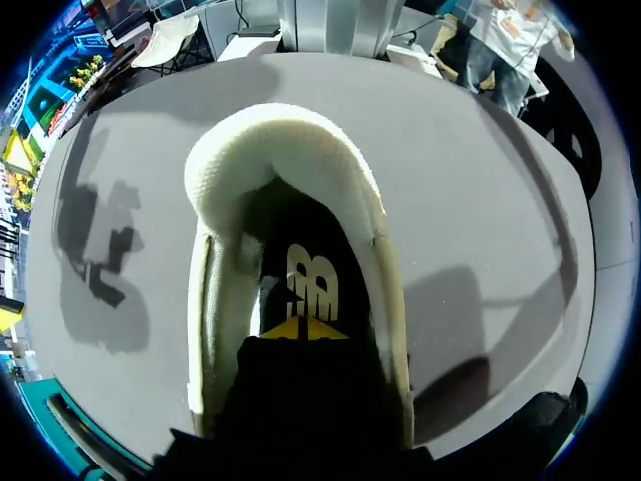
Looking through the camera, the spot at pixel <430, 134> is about 7.1 inches away.
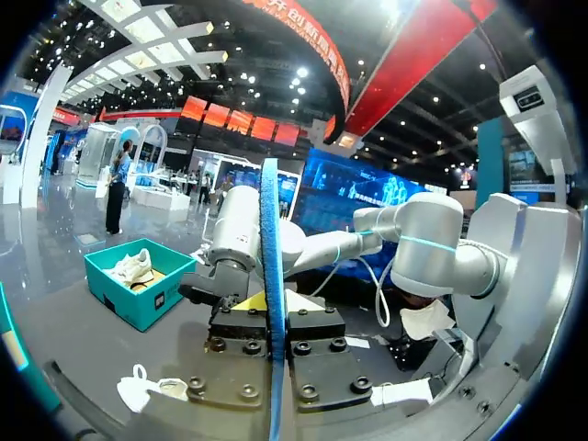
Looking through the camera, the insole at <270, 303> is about 3.2 inches away.
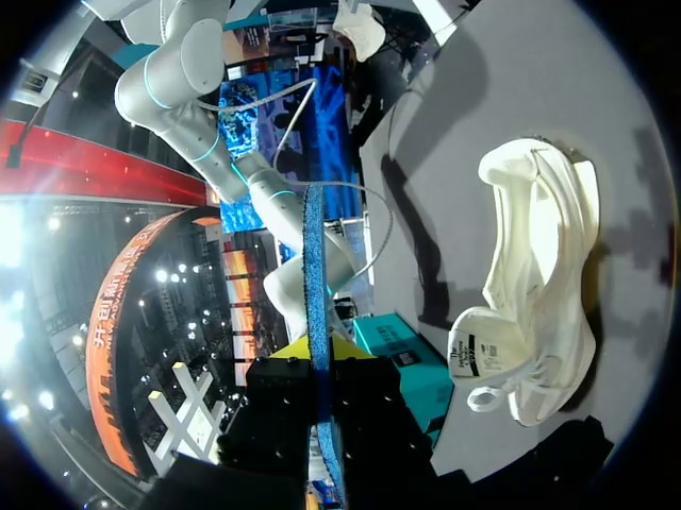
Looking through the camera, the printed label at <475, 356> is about 5.1 inches away.
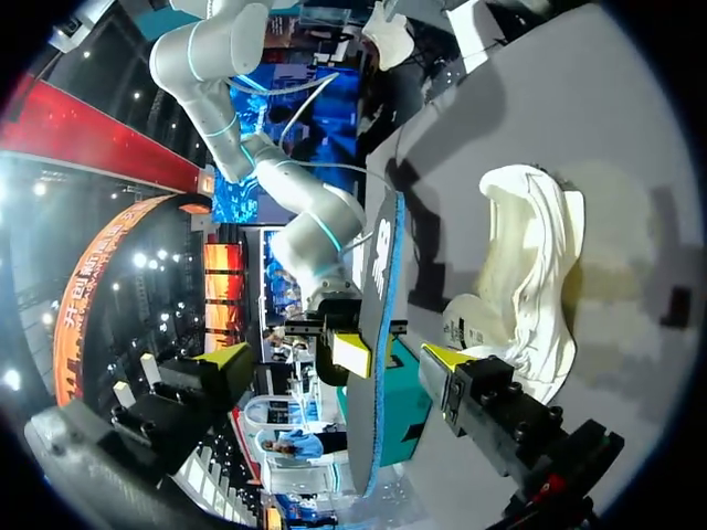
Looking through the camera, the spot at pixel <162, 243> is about 176.6 inches away.
